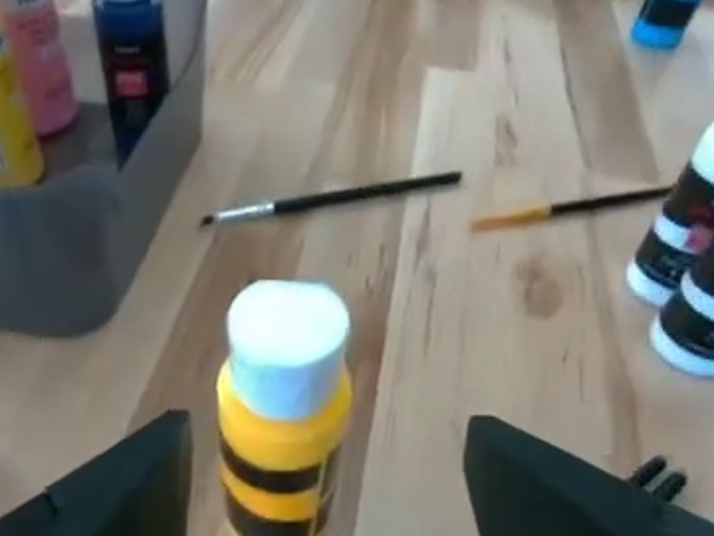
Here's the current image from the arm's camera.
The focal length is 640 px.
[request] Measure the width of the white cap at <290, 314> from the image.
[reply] 1.0 in
